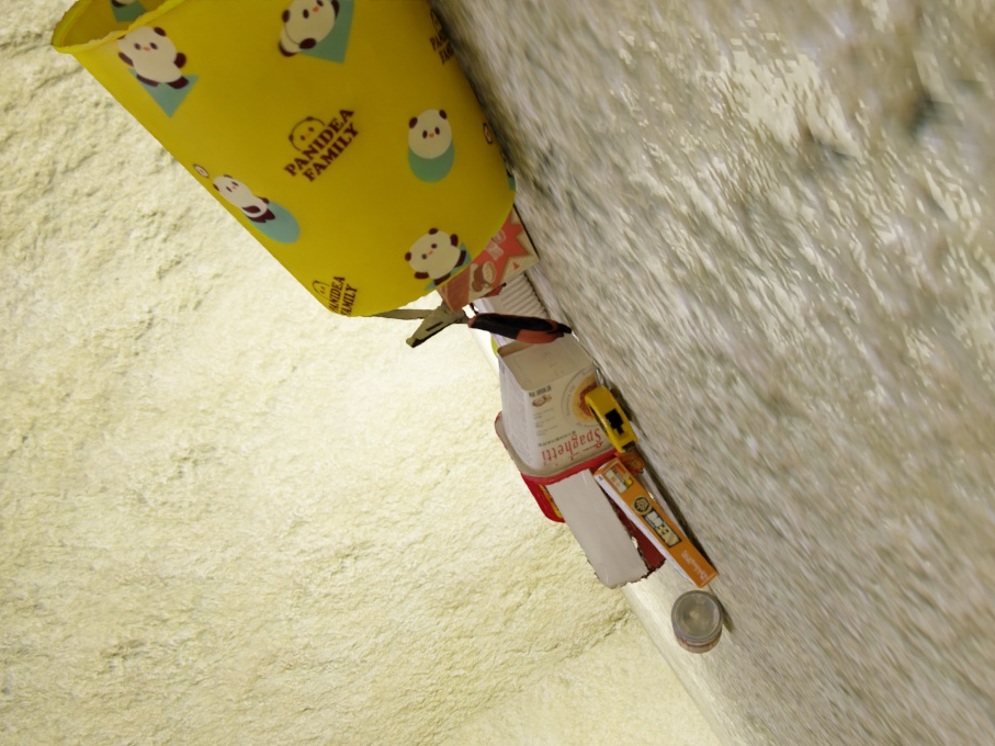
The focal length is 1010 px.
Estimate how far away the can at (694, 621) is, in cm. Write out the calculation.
Opposite edges: (697, 589), (697, 653)
Actual span ~ 7.3 cm
Span in pixels = 653 - 589 = 64 px
Distance from the camera = focal length * actual span / span in pixels = 1010 * 7.3 / 64 = 115.2 cm
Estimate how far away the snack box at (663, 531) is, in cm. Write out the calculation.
Opposite edges: (602, 465), (709, 582)
Actual span ~ 16.1 cm
Span in pixels = sqrt((709 - 602)**2 + (582 - 465)**2) = 159 px
Distance from the camera = focal length * actual span / span in pixels = 1010 * 16.1 / 159 = 102.3 cm
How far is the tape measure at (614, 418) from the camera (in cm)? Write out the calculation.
Opposite edges: (592, 388), (629, 447)
Actual span ~ 6.4 cm
Span in pixels = sqrt((629 - 592)**2 + (447 - 388)**2) = 70 px
Distance from the camera = focal length * actual span / span in pixels = 1010 * 6.4 / 70 = 92.3 cm
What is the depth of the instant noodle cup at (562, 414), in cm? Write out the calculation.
Opposite edges: (519, 342), (547, 476)
Actual span ~ 13.7 cm
Span in pixels = sqrt((547 - 519)**2 + (476 - 342)**2) = 137 px
Distance from the camera = focal length * actual span / span in pixels = 1010 * 13.7 / 137 = 101.0 cm
